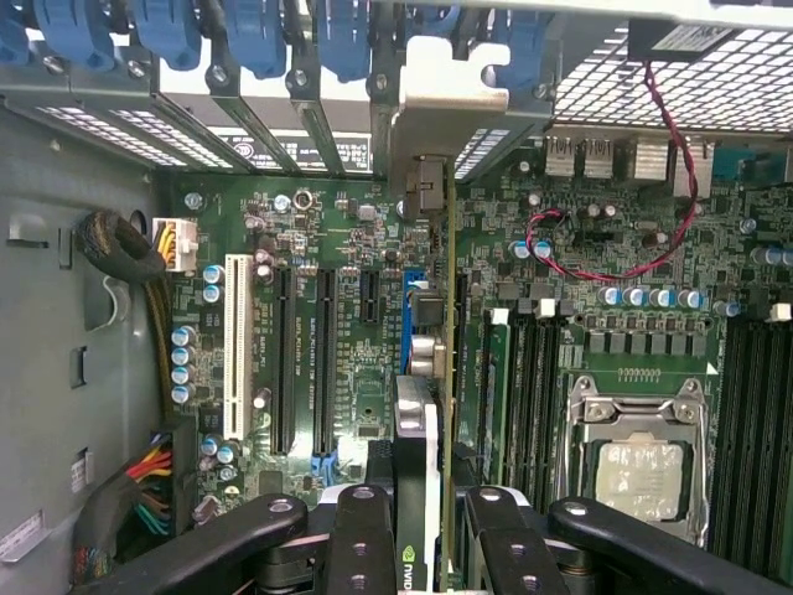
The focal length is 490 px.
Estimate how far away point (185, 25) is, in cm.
10.8
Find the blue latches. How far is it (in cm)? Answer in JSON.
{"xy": [262, 30], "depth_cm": 10.8}
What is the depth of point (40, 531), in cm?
15.8
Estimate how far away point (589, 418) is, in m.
0.240
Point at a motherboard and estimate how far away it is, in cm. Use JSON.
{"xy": [348, 373], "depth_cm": 23.9}
